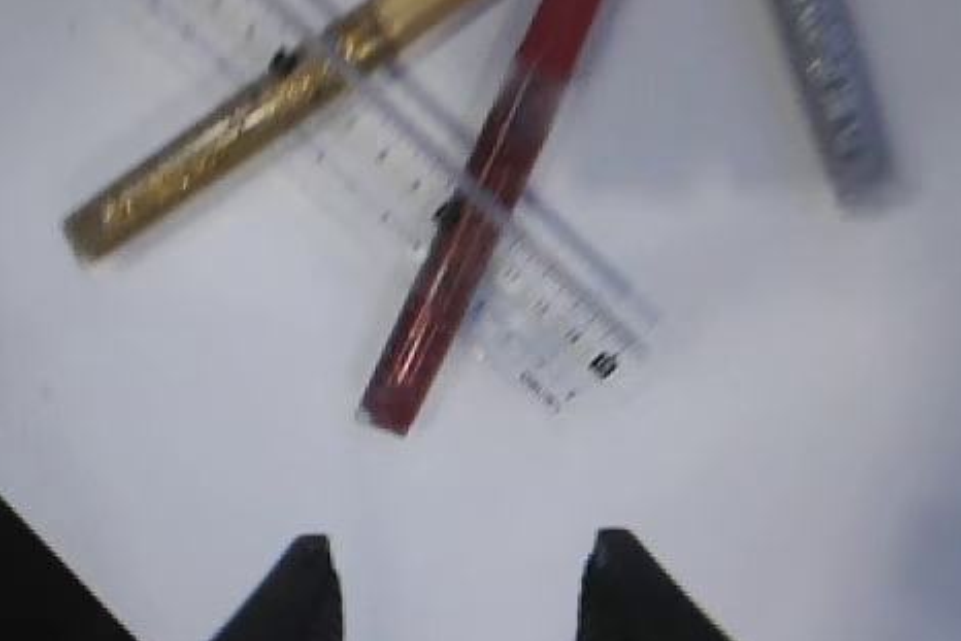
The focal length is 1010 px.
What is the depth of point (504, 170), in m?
0.226
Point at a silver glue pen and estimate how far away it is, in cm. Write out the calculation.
Location: (815, 38)
Edges: (786, 55), (857, 31)
Size in the image = sqrt((857 - 786)**2 + (55 - 31)**2) = 75 px
True size ~ 1.5 cm
Depth = focal length * true size / size in the image = 1010 * 1.5 / 75 = 20.2 cm
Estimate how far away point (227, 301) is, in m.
0.256
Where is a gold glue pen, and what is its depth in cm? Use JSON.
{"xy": [285, 89], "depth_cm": 22.8}
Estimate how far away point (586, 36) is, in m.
0.218
